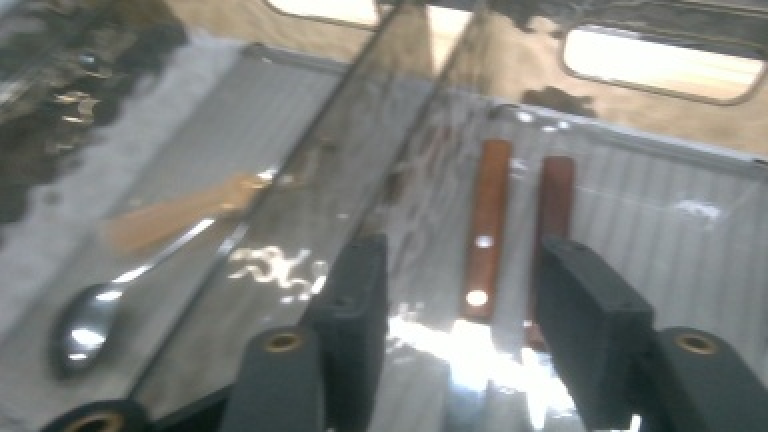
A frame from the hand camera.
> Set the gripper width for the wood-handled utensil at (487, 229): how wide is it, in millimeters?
15 mm
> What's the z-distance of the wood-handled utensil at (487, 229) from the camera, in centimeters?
Its depth is about 20.1 cm.
